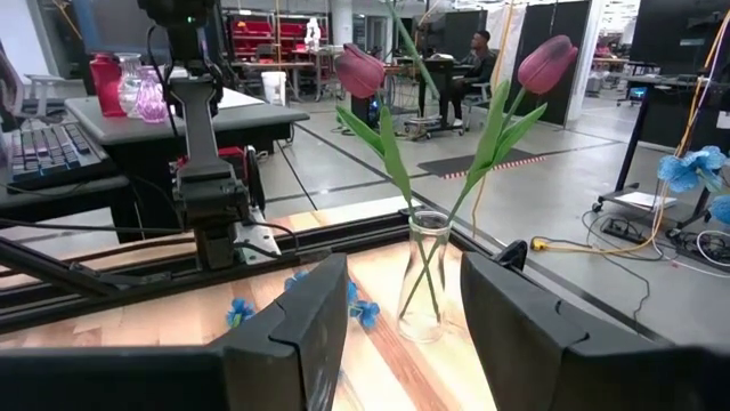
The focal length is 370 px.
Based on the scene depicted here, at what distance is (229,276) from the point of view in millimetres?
532

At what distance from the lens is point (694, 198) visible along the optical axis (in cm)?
283.3

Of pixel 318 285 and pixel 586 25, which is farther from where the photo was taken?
pixel 586 25

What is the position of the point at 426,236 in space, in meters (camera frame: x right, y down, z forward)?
(0.058, 0.032, 0.384)

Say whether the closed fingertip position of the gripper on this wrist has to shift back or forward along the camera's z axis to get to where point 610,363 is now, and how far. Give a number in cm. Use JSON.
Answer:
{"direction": "back", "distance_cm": 5.6}

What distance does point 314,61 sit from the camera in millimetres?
5534

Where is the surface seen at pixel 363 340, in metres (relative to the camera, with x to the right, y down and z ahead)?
(-0.008, 0.157, 0.428)

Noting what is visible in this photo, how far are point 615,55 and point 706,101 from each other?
3.623m

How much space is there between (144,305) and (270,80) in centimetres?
544.9

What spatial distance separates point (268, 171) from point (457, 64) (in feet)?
9.870

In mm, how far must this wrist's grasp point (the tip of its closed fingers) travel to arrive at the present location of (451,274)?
468

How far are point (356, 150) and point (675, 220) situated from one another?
10.406 ft

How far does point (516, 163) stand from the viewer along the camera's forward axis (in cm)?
412.8

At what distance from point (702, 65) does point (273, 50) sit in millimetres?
4850

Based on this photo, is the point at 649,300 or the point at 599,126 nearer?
the point at 649,300

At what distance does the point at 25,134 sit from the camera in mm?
905

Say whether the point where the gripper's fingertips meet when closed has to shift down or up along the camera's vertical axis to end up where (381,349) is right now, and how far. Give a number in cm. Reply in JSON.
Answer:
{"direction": "down", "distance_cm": 14.4}

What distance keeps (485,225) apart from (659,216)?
1212 mm

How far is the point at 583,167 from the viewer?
13.196 feet

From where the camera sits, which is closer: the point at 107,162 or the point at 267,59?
the point at 107,162

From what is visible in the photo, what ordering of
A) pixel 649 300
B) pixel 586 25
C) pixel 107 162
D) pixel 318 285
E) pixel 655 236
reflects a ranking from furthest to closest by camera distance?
pixel 586 25 → pixel 655 236 → pixel 649 300 → pixel 107 162 → pixel 318 285

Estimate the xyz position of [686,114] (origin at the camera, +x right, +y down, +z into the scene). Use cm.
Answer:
(214.4, -61.8, 248.4)

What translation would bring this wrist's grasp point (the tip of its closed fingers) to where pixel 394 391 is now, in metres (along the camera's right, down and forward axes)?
(0.013, 0.165, 0.256)

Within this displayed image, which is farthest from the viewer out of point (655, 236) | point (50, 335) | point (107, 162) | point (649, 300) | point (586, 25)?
point (586, 25)

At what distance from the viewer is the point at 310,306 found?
7.5cm

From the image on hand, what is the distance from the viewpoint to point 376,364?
395mm

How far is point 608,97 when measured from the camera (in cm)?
587.4
